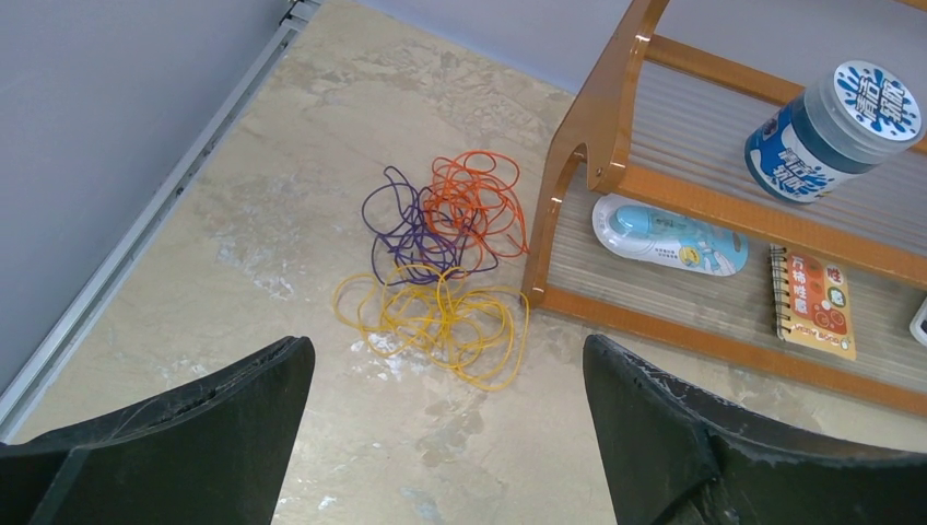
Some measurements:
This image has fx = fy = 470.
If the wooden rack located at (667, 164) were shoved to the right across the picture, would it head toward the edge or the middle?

the edge

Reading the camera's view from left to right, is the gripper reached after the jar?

no

